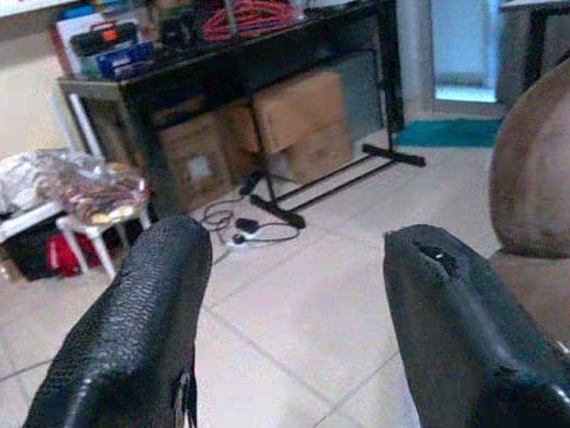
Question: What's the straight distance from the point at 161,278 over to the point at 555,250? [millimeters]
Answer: 906

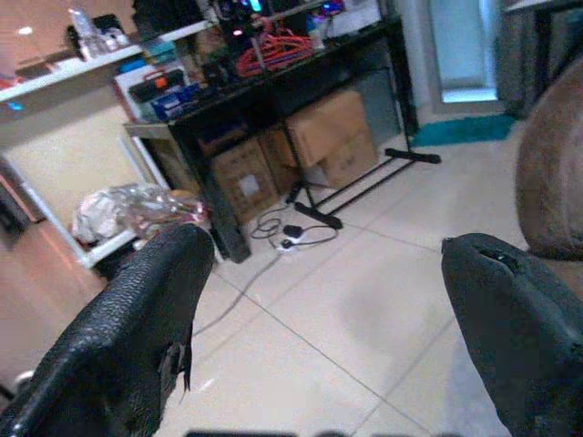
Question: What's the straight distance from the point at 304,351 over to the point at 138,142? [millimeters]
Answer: 1189

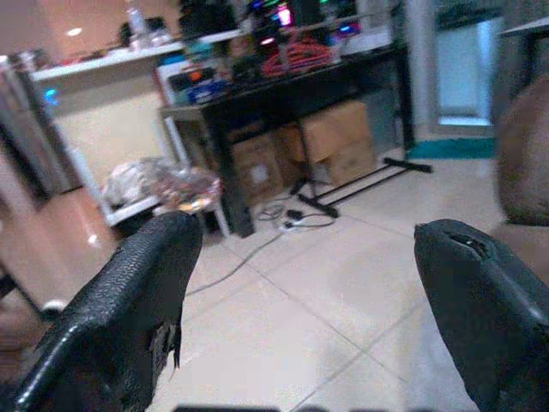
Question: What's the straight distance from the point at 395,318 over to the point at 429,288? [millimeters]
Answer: 1084

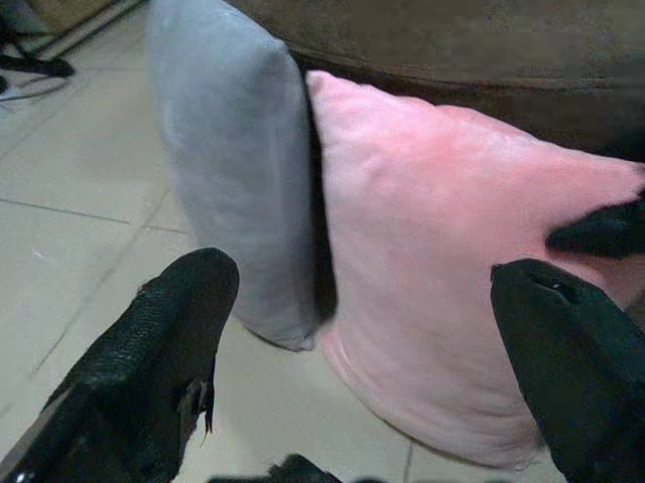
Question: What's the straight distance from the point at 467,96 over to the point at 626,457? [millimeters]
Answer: 297

